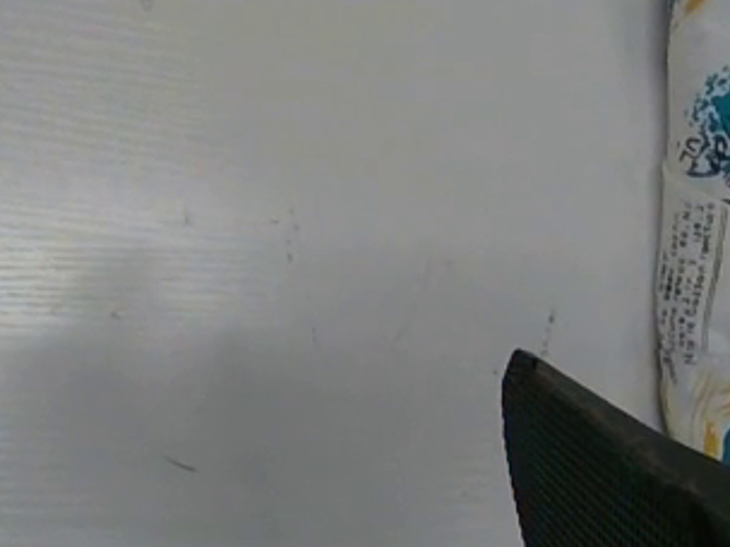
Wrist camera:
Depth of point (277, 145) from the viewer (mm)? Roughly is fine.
about 347 mm
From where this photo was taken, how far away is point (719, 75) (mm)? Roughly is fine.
about 360 mm
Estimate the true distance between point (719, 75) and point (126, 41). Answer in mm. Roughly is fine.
about 218 mm
